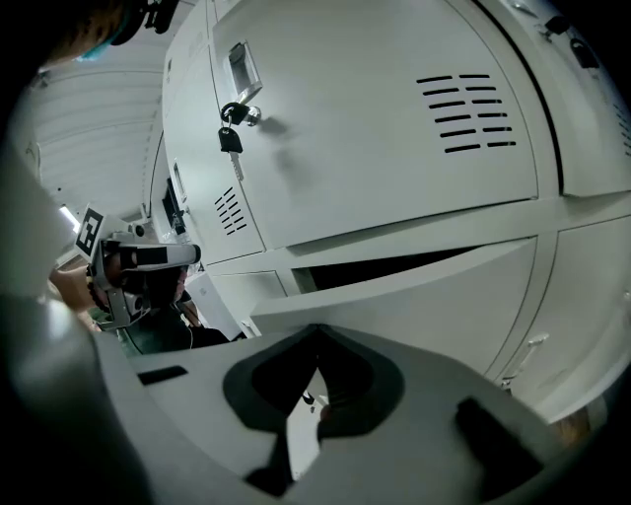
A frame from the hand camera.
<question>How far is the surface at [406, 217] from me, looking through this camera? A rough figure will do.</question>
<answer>Estimated at 10 centimeters.</answer>
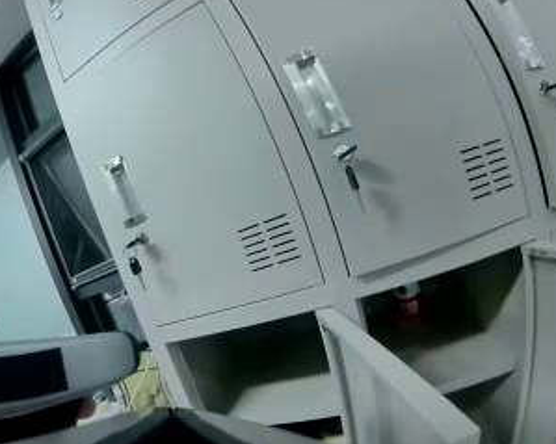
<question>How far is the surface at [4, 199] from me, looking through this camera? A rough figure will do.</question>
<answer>Estimated at 121 centimeters.</answer>
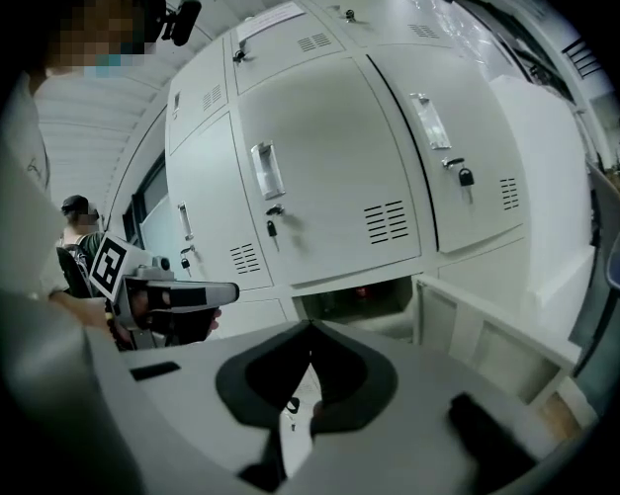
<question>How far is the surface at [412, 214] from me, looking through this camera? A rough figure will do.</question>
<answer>Estimated at 21 centimeters.</answer>
